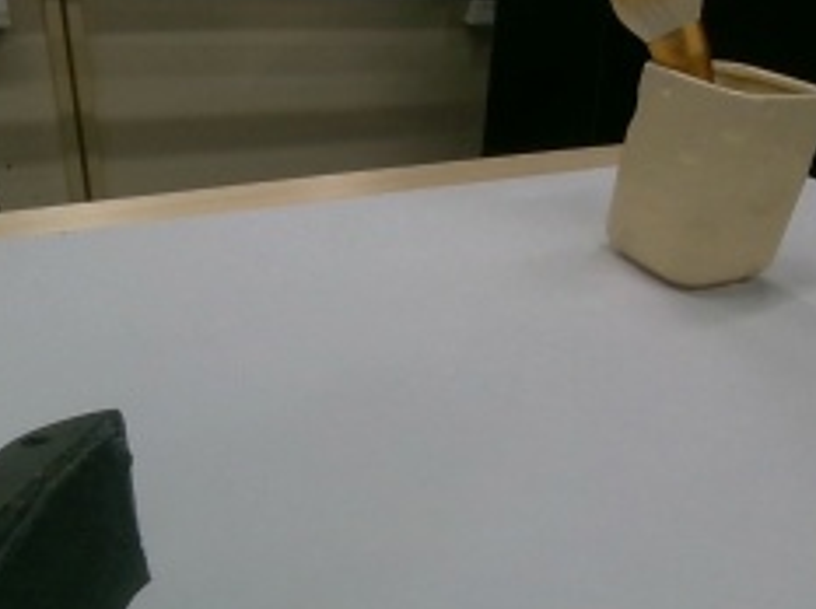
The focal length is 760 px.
Find the true width of the cup. A rough figure will do.
10 cm
